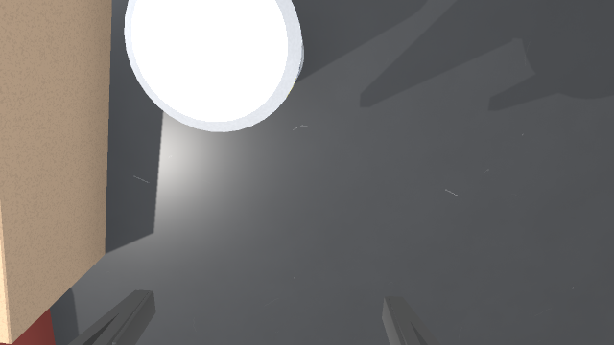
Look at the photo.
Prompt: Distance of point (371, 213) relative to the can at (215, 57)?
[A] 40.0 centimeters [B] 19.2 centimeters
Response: B

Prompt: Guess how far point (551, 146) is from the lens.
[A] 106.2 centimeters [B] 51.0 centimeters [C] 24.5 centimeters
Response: C

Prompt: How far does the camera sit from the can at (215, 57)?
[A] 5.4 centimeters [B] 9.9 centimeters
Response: B

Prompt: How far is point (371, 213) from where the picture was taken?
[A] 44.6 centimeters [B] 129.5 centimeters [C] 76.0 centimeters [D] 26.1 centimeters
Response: D

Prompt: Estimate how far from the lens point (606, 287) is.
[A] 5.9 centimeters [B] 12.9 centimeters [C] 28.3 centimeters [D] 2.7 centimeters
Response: C

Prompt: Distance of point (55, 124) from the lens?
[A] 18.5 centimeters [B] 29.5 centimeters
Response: A

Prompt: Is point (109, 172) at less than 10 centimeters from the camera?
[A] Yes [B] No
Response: B

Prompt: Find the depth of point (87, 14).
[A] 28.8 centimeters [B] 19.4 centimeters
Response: B

